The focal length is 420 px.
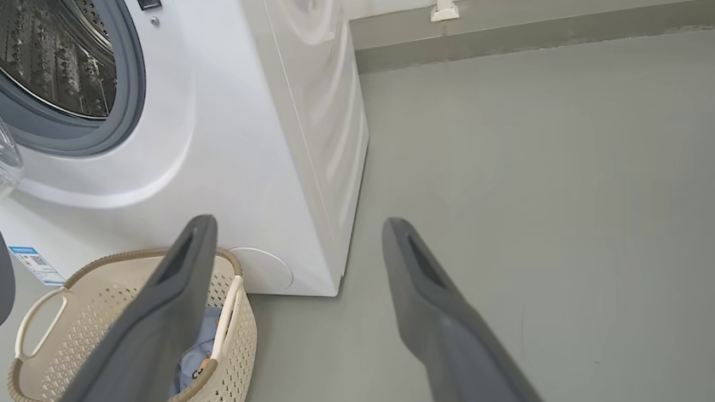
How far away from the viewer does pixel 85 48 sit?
1.908 feet

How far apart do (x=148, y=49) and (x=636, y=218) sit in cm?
66.0

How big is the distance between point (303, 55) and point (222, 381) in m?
0.366

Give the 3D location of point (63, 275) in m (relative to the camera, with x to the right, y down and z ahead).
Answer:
(-0.505, 0.133, 0.668)

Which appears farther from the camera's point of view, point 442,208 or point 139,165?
point 442,208

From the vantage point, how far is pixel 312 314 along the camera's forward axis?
1.992ft

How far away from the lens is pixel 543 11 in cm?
102.7

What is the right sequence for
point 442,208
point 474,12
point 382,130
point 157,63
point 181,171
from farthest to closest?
point 474,12, point 382,130, point 442,208, point 181,171, point 157,63

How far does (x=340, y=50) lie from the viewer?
0.650m

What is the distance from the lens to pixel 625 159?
73.1 cm

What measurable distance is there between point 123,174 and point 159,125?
0.111 meters

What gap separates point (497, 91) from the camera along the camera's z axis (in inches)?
37.02

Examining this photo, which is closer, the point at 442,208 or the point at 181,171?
the point at 181,171

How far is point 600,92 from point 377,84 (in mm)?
458

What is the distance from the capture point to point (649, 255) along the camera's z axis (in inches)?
23.48

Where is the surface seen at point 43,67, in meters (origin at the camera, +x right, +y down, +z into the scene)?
(-0.458, -0.193, 0.538)

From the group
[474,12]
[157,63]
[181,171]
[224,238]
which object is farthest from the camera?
[474,12]

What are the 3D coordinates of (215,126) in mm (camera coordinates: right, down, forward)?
(-144, -74, 411)

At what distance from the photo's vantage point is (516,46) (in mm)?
1036

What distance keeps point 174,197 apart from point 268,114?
0.188m

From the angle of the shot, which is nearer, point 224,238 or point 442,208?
point 224,238

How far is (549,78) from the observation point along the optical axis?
3.098 ft

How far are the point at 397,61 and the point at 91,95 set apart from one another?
740 millimetres
